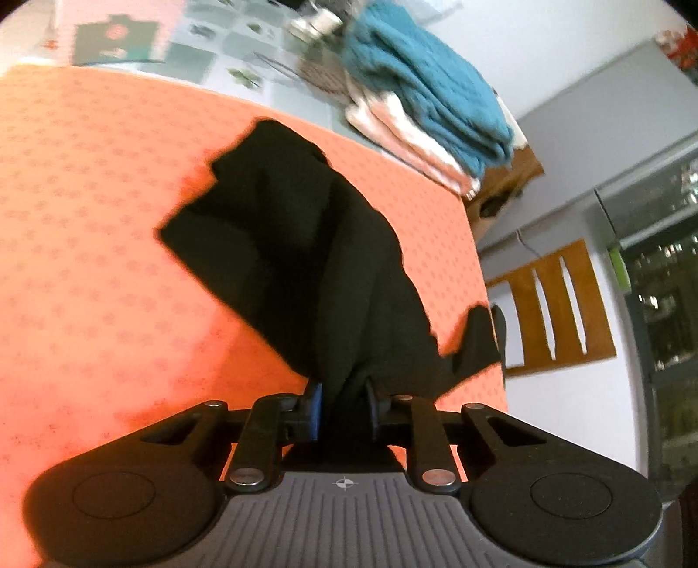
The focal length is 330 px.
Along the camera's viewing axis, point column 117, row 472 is 2.1 inches out.
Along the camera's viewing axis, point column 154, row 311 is 8.7 inches out.
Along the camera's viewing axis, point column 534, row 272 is 40.3 inches out.
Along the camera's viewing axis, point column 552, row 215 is 41.5 inches out.
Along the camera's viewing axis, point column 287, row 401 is 3.9 inches out.
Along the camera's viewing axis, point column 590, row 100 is 33.3 inches out.
